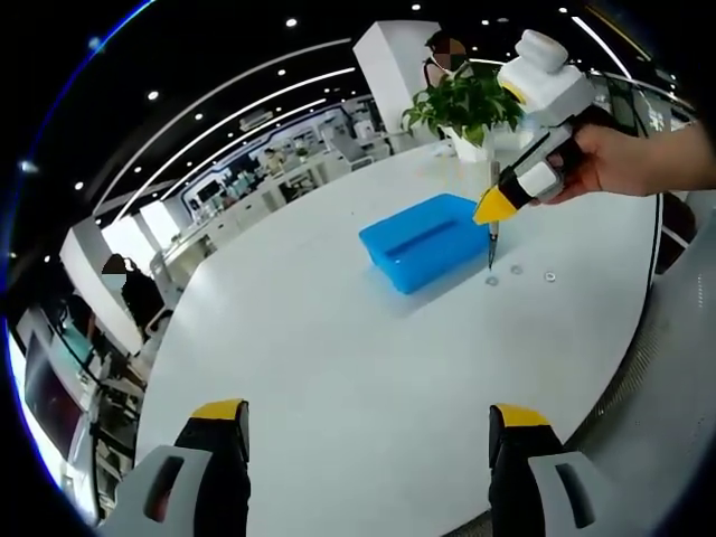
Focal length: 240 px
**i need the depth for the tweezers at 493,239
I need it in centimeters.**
23.1 cm

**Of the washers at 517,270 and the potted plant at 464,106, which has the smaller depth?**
The washers

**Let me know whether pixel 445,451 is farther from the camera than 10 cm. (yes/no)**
Yes

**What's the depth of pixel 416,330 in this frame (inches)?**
9.8 in

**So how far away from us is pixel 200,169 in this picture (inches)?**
142.1 in

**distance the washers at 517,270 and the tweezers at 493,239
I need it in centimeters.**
6.3 cm

